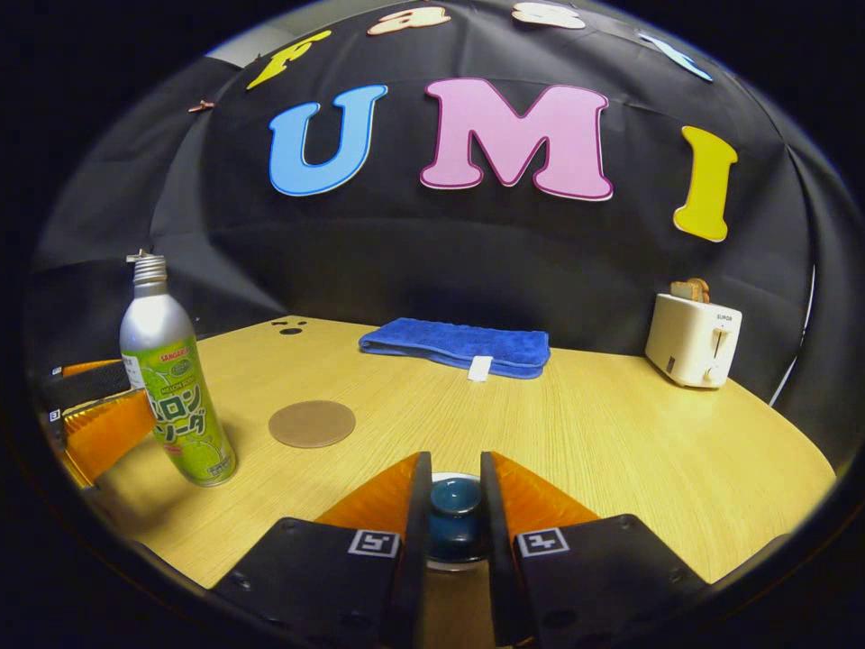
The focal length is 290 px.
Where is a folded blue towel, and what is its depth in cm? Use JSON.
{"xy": [457, 347], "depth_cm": 53.9}
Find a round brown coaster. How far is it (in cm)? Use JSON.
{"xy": [312, 423], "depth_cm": 27.3}
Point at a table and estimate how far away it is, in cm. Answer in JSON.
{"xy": [641, 451], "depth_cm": 24.4}
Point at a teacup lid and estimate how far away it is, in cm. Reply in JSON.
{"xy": [454, 507], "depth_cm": 10.2}
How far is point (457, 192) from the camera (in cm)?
49.9
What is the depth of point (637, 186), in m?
0.41
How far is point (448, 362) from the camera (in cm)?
50.3
